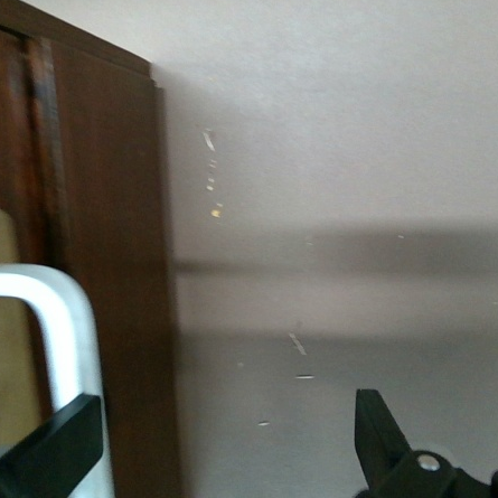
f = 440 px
1. Is the white handle near x=62, y=330 less than 10 cm away from the gripper tips or not?
Yes.
